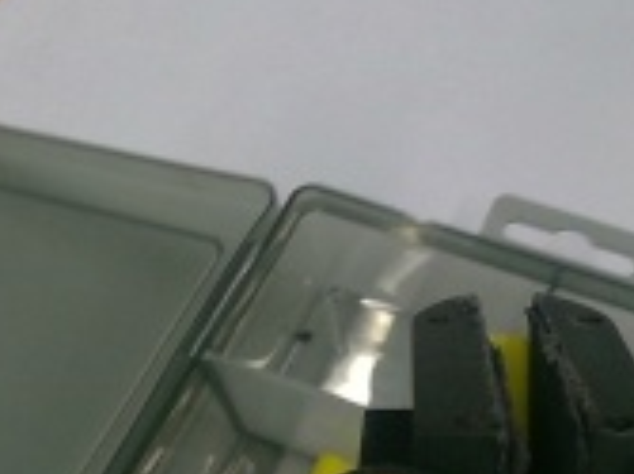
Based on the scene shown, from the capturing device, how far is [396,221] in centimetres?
19.5

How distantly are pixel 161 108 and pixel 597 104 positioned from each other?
0.467 ft

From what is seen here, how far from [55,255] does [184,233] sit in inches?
1.58

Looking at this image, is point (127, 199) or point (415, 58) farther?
point (415, 58)

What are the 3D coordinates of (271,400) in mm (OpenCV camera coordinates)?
(-10, 36, 182)

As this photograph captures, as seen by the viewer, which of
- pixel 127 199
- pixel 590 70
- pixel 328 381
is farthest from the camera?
pixel 590 70

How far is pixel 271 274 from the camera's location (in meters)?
0.202

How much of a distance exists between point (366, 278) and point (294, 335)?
0.026m

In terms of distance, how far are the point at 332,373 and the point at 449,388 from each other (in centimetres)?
13.3

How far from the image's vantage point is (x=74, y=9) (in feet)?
1.046

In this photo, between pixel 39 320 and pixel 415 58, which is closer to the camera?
pixel 39 320

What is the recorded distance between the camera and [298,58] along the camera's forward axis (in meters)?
0.290

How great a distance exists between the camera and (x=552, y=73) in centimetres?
27.1

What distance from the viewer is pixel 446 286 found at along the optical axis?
0.199 m

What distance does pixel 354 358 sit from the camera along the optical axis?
8.58 inches

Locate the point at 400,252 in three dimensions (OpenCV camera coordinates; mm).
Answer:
(20, 4, 199)

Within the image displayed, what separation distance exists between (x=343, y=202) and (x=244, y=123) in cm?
8.6

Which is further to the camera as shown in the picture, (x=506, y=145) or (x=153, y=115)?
(x=153, y=115)

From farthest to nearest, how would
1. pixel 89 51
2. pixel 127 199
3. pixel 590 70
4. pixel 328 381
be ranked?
pixel 89 51 > pixel 590 70 > pixel 127 199 > pixel 328 381

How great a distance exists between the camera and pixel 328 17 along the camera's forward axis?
0.300 m

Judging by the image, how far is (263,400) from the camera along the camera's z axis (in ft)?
0.604

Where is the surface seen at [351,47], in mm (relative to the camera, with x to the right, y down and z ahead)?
(13, -64, 290)

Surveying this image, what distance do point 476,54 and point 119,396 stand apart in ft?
0.524
